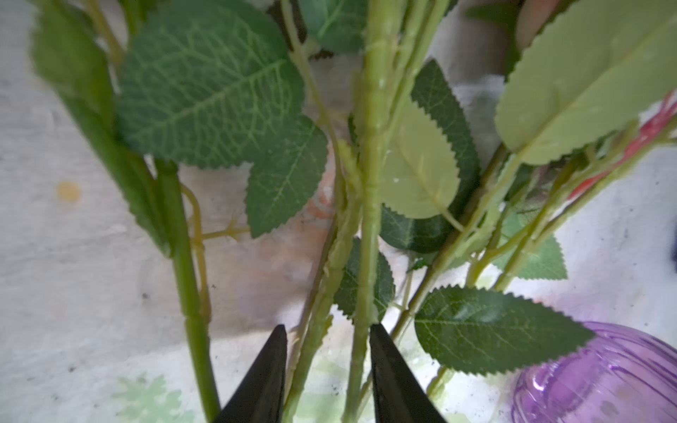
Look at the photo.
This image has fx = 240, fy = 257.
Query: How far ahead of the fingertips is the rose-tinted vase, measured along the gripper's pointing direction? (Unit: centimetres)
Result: 1
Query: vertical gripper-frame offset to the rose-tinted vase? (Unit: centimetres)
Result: 5 down
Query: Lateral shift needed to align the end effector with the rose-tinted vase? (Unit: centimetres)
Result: 13 right
